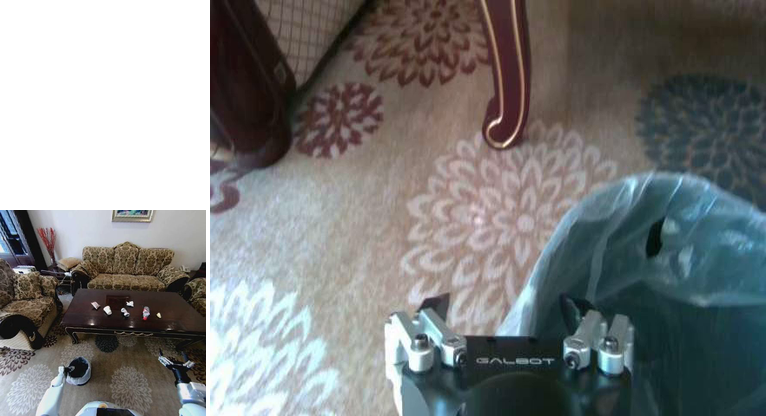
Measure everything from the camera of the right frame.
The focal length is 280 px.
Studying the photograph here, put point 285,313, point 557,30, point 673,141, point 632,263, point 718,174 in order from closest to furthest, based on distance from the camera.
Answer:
point 632,263 → point 285,313 → point 718,174 → point 673,141 → point 557,30

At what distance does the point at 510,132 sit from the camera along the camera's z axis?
635 mm

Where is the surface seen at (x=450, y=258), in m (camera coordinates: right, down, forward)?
(-0.076, 0.070, 0.544)

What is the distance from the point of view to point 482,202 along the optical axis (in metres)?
0.602

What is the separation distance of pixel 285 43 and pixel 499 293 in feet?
2.168

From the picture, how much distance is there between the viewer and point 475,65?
2.744 feet

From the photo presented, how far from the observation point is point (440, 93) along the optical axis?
30.67 inches

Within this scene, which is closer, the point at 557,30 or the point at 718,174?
the point at 718,174

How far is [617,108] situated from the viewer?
2.344 feet

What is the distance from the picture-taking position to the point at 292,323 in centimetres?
49.6

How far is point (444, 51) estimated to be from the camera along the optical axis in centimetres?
87.8

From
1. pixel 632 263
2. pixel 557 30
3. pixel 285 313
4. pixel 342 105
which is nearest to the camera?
pixel 632 263

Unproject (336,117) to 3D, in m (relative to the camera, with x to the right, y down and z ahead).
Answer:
(-0.409, -0.186, 0.751)

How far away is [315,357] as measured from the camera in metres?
0.468

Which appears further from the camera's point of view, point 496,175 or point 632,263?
point 496,175

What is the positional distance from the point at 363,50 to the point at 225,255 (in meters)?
0.574

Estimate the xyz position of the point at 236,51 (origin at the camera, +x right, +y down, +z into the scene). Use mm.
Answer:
(-505, -238, 566)

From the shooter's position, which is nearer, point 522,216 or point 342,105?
point 522,216

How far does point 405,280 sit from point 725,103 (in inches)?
32.58

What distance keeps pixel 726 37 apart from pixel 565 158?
0.642m

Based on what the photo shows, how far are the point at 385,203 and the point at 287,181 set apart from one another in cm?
25.2

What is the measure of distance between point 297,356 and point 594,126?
2.313ft

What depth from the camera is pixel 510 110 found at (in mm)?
599
